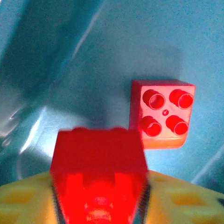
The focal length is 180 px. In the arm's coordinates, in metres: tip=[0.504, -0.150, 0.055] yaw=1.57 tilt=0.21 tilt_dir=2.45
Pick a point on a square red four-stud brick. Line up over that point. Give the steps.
Square red four-stud brick: at (164, 114)
Spot straight below the gripper: (101, 178)
Error right in the picture ≈ 0.038 m
Error up in the picture ≈ 0.028 m
Picture right, in the arm's axes = (cos(yaw), sin(yaw)) = (cos(1.57), sin(1.57)) = (0.001, 1.000)
Picture up, in the arm's axes = (-sin(yaw), cos(yaw)) = (-1.000, 0.001)
Move = error right · picture right + error up · picture up = 0.038 · (0.001, 1.000) + 0.028 · (-1.000, 0.001) = (-0.028, 0.038) m
New position = tip + move = (0.504, -0.150) + (-0.028, 0.038) = (0.476, -0.112) m
Distance to move = √((-0.028)² + 0.038²) = 0.047 m
Already lined up (within 0.02 m)? 0.047 ≥ 0.02, so no
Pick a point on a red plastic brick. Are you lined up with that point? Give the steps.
Red plastic brick: at (98, 159)
Spot straight below the gripper: (101, 178)
Error right in the picture ≈ -0.003 m
Error up in the picture ≈ 0.023 m
Picture right, in the arm's axes = (cos(yaw), sin(yaw)) = (cos(1.57), sin(1.57)) = (0.001, 1.000)
Picture up, in the arm's axes = (-sin(yaw), cos(yaw)) = (-1.000, 0.001)
Move = error right · picture right + error up · picture up = -0.003 · (0.001, 1.000) + 0.023 · (-1.000, 0.001) = (-0.023, -0.003) m
New position = tip + move = (0.504, -0.150) + (-0.023, -0.003) = (0.481, -0.153) m
Distance to move = √((-0.023)² + (-0.003)²) = 0.023 m
Lined up (within 0.02 m)? 0.023 ≥ 0.02, so no
